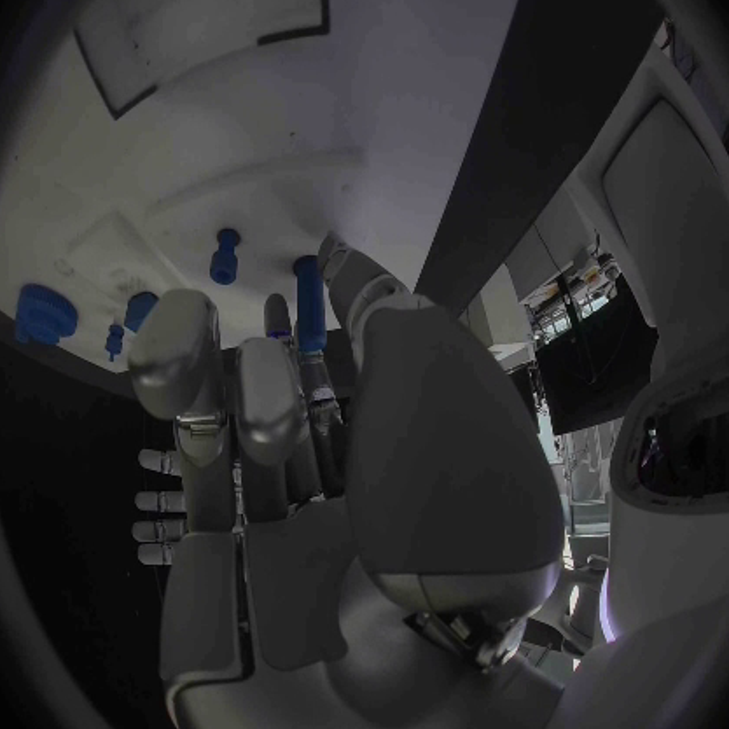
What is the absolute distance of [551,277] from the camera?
0.743 meters

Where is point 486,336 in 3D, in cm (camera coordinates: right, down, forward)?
(76.8, -13.9, 134.9)

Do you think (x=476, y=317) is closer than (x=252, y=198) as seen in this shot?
No

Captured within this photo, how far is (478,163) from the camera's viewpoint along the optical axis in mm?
99

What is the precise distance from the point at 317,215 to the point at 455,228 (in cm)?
9.5

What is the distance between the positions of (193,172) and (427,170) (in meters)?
0.110

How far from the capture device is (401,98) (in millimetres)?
68

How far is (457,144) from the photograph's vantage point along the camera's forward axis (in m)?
0.088

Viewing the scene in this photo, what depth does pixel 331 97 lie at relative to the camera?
2.51 inches

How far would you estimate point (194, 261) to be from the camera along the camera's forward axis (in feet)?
0.362

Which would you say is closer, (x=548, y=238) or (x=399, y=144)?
(x=399, y=144)

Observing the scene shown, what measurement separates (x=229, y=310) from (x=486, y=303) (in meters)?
1.510

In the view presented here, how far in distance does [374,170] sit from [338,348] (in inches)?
8.65

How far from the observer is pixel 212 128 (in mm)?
60

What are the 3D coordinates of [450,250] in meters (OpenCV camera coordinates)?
(0.066, -0.070, 0.165)

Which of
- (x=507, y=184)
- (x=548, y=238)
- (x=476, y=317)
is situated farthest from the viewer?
(x=476, y=317)

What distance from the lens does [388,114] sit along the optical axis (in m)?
0.074
